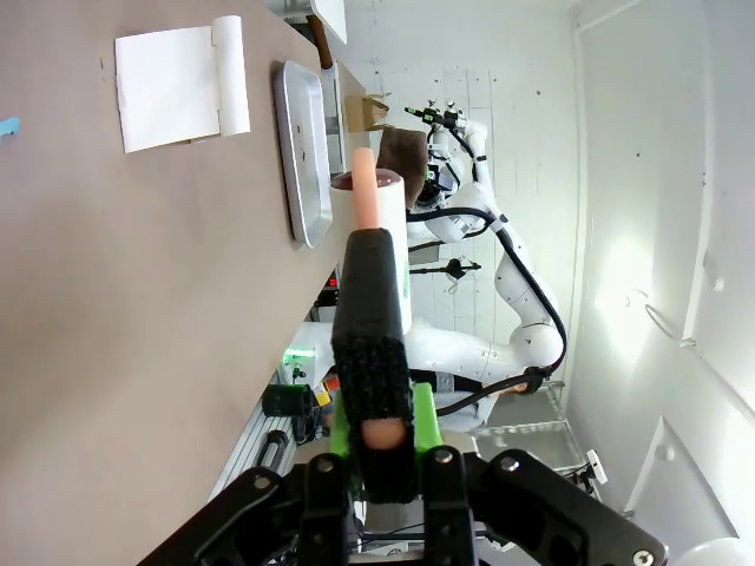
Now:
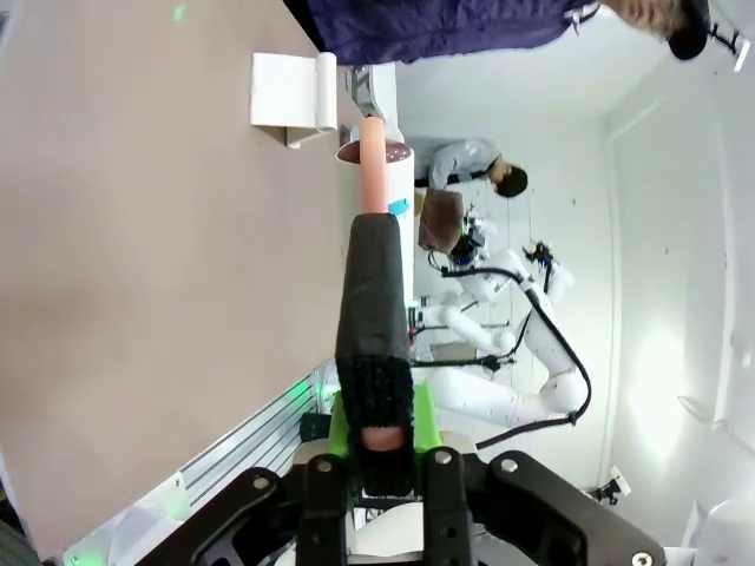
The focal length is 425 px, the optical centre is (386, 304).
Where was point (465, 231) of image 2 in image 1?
[430, 177]
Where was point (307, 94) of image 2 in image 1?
[202, 85]
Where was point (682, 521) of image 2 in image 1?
[648, 433]
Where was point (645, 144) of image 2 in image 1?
[618, 44]
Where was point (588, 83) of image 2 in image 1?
out of view
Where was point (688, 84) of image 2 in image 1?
out of view
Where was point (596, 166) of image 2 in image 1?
[562, 60]
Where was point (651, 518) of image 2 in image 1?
[617, 423]
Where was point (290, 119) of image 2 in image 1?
[182, 128]
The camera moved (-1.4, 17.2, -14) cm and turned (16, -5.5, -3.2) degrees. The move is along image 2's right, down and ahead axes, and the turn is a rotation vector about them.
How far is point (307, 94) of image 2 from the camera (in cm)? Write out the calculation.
In image 1: (202, 85)
Lens distortion: too large to triangulate
Depth by eye ~ 50.1 cm
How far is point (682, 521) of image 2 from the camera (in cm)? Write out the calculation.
In image 1: (648, 433)
Lens distortion: too large to triangulate
Depth by eye ~ 210.3 cm
